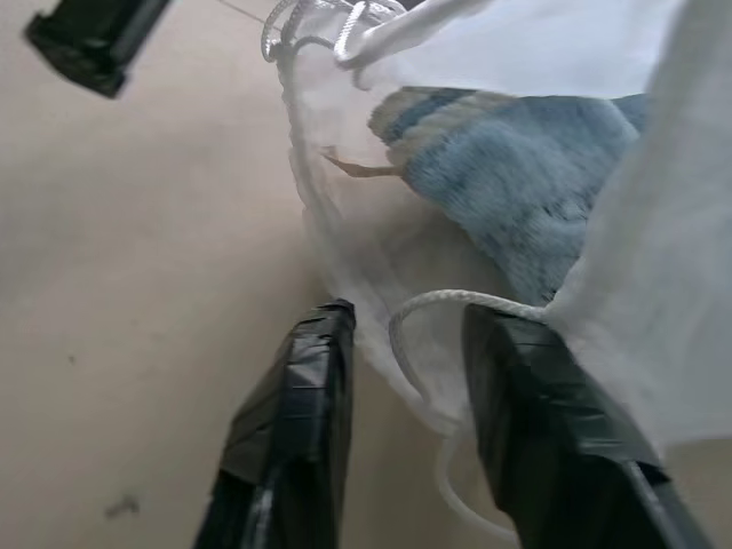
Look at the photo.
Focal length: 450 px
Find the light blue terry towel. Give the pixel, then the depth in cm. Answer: x=515, y=172, 11.3 cm
